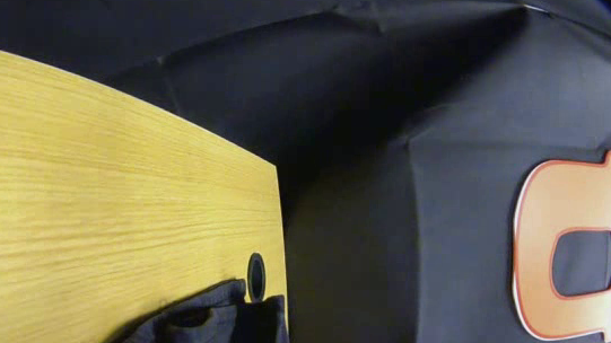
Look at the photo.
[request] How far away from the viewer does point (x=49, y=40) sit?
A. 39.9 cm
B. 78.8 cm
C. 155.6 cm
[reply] A.
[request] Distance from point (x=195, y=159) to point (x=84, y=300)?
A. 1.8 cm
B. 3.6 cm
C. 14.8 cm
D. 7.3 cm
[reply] C.
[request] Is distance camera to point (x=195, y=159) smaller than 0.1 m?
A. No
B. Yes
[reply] A.
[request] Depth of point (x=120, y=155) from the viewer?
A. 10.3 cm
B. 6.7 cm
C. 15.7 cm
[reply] C.
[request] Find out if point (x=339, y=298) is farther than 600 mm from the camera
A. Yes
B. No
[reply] B.
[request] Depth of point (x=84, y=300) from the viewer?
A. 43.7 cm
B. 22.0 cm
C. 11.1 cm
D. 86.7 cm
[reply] C.
